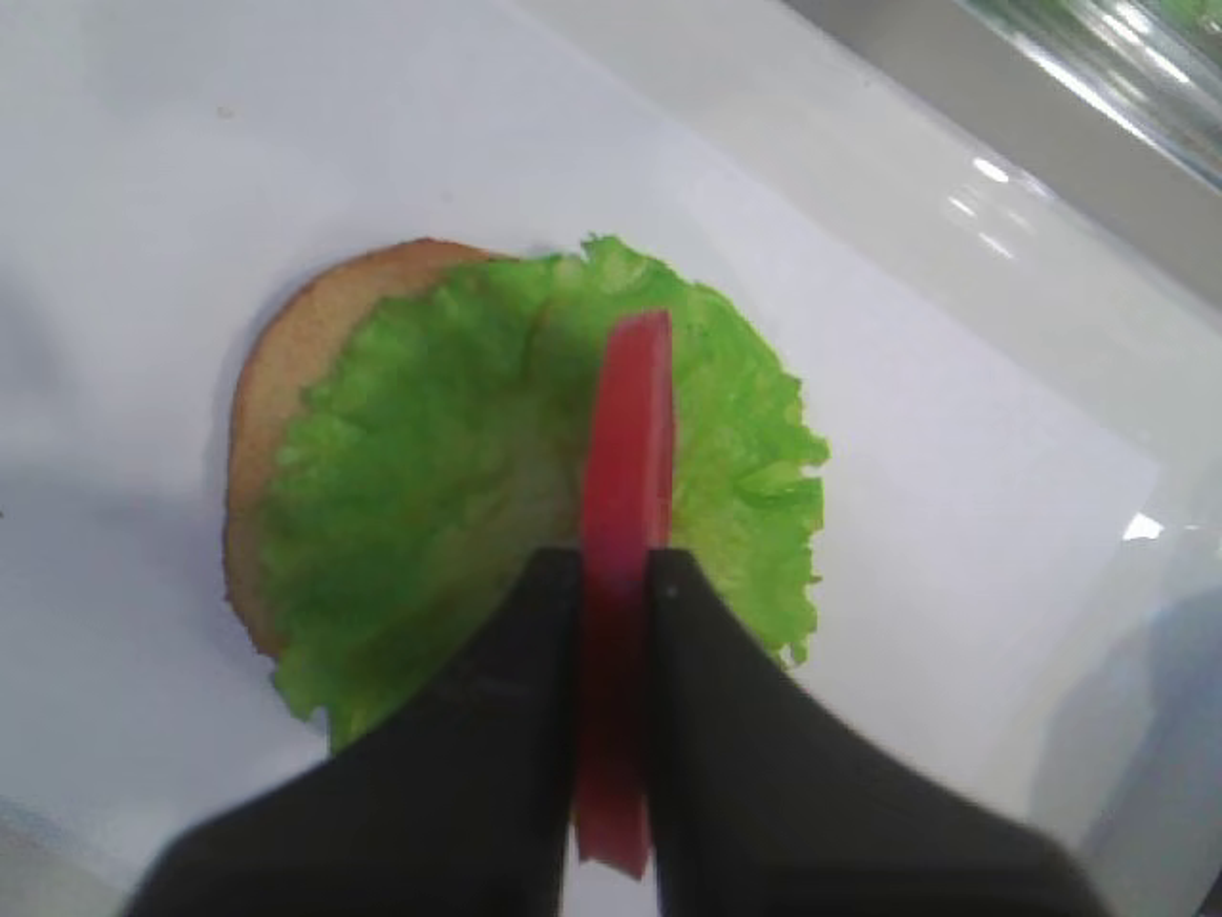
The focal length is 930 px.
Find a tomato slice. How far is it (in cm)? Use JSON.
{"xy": [627, 516], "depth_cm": 11.2}
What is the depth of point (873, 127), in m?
0.21
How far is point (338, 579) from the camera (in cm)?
17.9
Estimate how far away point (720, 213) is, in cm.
20.8
